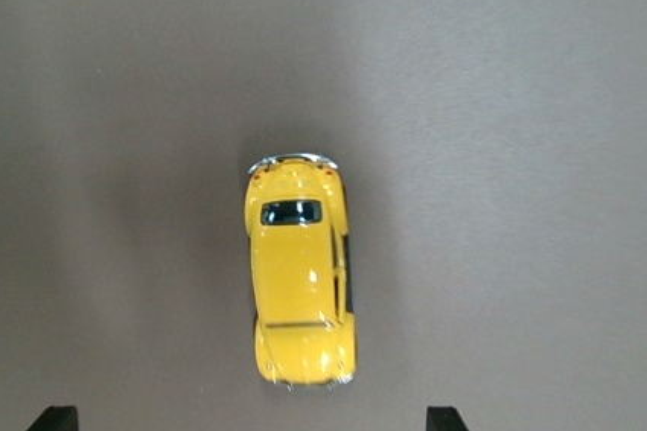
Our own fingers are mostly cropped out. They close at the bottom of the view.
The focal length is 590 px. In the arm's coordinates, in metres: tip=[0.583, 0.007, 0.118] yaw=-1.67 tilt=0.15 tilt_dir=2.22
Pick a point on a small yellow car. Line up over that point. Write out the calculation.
Small yellow car: at (305, 332)
Going straight down, the gripper lands at: (289, 302)
Error right in the image ≈ 0.006 m
Error up in the image ≈ -0.014 m
Image right, in the arm's axes = (cos(yaw), sin(yaw)) = (cos(-1.67), sin(-1.67)) = (-0.099, -0.995)
Image up, in the arm's axes = (-sin(yaw), cos(yaw)) = (0.995, -0.099)
Move = error right × image right + error up × image up = 0.006 × (-0.099, -0.995) + (-0.014) × (0.995, -0.099) = (-0.015, -0.005) m
New position = tip + move = (0.583, 0.007) + (-0.015, -0.005) = (0.568, 0.002) m
Length of the move = √((-0.015)² + (-0.005)²) = 0.016 m
Lined up already (within 0.02 m)? 0.016 < 0.02, so yes
